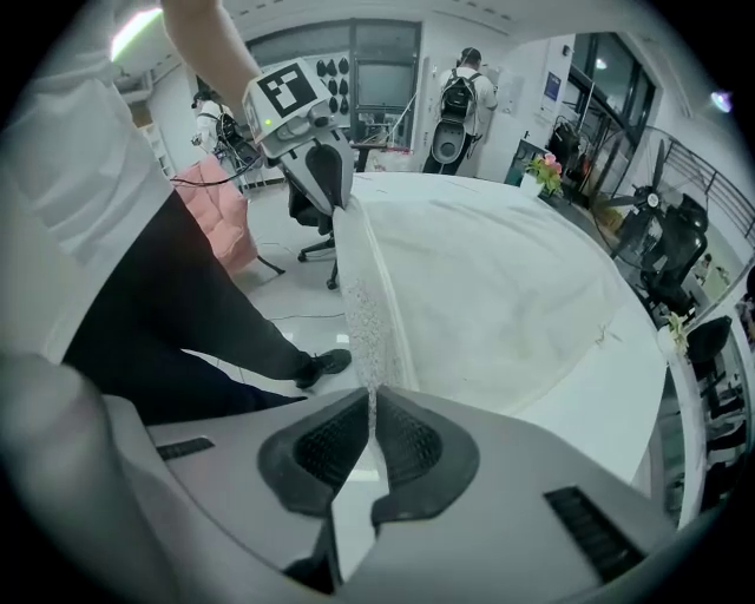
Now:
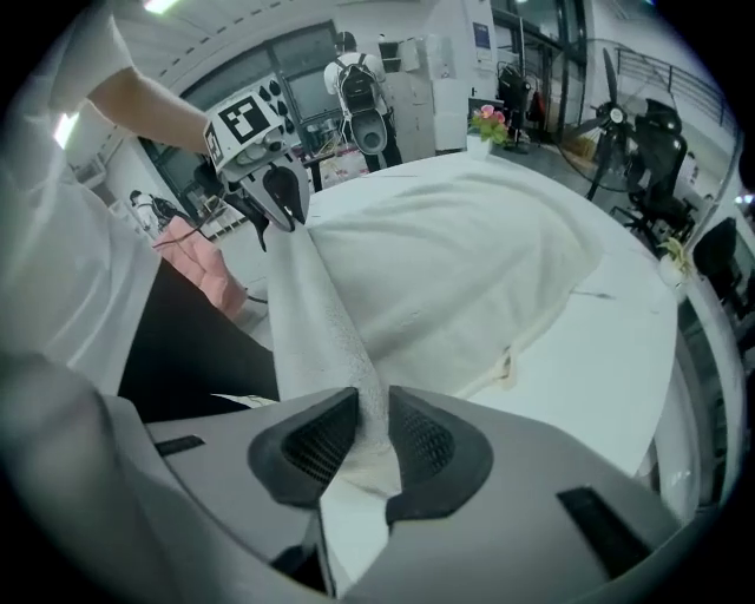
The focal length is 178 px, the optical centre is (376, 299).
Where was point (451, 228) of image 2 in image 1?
[509, 246]
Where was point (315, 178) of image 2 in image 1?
[361, 163]
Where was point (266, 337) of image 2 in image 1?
[261, 302]
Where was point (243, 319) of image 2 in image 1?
[244, 276]
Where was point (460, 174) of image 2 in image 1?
[512, 205]
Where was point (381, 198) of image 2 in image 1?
[447, 200]
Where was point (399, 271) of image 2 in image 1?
[471, 265]
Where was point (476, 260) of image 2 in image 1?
[529, 277]
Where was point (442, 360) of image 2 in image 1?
[510, 347]
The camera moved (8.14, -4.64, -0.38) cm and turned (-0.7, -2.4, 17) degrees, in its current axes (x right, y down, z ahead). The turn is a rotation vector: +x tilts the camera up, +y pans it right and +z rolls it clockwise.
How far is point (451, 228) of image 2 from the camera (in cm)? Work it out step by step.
Same point in image 1: (509, 246)
Lens distortion: too large to triangulate
Estimated depth ~ 23.4 cm
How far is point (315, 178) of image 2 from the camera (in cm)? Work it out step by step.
Same point in image 1: (361, 163)
Lens distortion: too large to triangulate
Estimated depth ~ 100.6 cm
